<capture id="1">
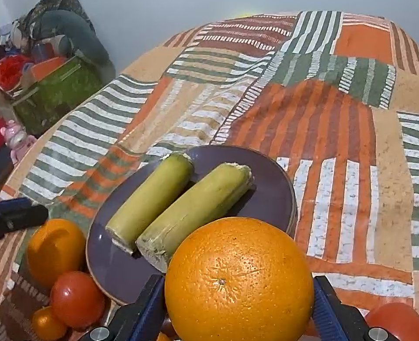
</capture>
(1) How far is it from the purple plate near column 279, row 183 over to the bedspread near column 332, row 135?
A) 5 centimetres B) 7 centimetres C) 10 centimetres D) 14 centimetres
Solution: C) 10 centimetres
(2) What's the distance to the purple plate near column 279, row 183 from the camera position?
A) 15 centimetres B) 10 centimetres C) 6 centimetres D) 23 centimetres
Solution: D) 23 centimetres
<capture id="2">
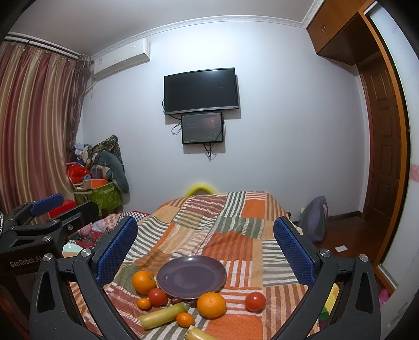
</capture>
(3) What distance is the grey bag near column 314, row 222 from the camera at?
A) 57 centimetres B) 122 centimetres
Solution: B) 122 centimetres
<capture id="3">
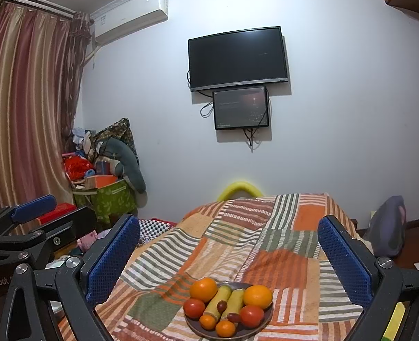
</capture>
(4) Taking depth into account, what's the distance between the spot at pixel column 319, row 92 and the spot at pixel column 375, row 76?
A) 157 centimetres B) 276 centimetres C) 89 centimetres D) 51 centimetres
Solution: D) 51 centimetres
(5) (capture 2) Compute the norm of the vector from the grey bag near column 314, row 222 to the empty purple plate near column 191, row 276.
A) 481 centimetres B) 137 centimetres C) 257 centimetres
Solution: B) 137 centimetres
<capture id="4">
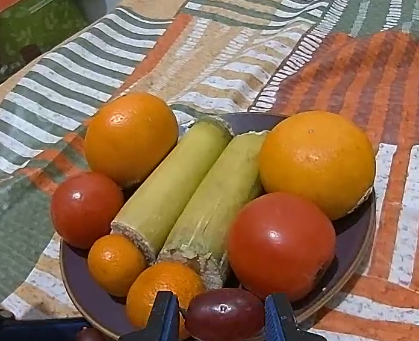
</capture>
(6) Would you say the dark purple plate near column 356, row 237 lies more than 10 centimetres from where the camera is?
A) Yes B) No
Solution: A) Yes
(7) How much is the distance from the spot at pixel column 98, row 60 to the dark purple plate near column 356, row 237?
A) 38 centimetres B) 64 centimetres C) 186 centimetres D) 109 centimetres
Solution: A) 38 centimetres
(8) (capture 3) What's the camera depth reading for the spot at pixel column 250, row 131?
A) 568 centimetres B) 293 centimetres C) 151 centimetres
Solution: C) 151 centimetres
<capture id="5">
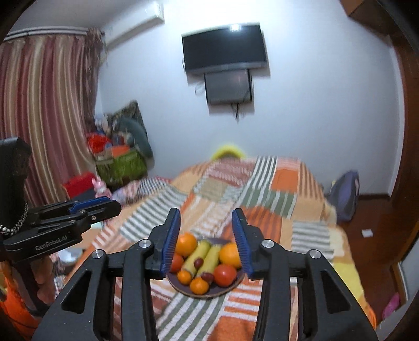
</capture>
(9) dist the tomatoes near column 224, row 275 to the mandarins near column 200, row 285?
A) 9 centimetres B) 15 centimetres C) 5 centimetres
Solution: C) 5 centimetres
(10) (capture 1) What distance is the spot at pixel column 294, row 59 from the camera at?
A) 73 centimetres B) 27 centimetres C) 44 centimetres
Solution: C) 44 centimetres
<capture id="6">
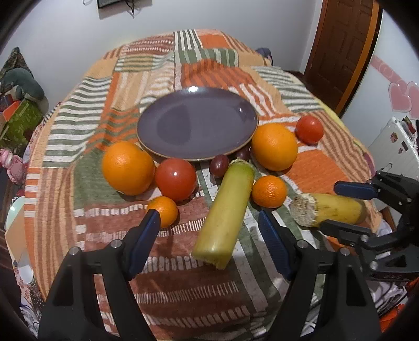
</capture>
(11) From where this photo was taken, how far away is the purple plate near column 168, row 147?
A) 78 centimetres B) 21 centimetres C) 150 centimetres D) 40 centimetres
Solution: B) 21 centimetres
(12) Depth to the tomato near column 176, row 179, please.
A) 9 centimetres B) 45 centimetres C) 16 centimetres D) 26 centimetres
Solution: C) 16 centimetres
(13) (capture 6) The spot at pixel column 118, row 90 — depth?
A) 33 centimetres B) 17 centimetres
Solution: A) 33 centimetres
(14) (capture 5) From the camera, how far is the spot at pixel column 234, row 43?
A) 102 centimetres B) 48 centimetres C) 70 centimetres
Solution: A) 102 centimetres
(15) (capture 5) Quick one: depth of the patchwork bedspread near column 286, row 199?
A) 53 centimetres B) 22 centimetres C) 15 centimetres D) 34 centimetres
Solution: A) 53 centimetres
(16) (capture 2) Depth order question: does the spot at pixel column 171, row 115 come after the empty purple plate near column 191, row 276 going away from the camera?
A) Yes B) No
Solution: A) Yes
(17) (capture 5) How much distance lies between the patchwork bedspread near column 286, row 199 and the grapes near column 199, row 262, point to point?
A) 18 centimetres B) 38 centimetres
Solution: B) 38 centimetres
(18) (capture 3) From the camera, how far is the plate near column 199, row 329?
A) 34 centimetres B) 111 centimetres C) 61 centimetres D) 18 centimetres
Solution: A) 34 centimetres
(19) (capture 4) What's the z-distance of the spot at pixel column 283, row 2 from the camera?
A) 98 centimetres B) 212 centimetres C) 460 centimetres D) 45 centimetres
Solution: D) 45 centimetres
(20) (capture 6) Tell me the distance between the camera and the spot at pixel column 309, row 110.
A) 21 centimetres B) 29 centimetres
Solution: B) 29 centimetres
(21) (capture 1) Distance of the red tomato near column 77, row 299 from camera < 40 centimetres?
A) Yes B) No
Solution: A) Yes
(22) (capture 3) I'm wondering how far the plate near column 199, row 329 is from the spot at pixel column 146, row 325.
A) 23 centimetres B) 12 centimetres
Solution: B) 12 centimetres
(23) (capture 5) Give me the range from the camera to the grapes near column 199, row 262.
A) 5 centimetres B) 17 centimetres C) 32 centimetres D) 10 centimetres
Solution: C) 32 centimetres
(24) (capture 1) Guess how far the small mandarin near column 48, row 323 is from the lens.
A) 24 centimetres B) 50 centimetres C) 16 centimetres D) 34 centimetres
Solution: C) 16 centimetres
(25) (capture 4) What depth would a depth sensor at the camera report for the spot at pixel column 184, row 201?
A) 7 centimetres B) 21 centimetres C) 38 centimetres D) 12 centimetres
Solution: B) 21 centimetres
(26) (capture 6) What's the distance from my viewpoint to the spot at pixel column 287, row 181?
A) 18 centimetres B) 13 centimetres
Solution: A) 18 centimetres
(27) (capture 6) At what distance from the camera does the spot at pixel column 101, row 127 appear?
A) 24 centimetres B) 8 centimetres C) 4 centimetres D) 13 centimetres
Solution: A) 24 centimetres
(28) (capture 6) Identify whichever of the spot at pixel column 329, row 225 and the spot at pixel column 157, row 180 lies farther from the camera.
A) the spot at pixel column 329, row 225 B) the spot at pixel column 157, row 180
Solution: B) the spot at pixel column 157, row 180
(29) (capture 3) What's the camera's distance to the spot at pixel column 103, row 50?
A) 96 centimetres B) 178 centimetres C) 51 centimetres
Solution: B) 178 centimetres
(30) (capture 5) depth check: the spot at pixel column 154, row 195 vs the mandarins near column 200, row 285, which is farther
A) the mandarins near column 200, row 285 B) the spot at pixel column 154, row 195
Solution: B) the spot at pixel column 154, row 195
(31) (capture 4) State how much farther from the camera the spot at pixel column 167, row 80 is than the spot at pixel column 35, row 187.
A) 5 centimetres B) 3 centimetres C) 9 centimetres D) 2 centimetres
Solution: C) 9 centimetres
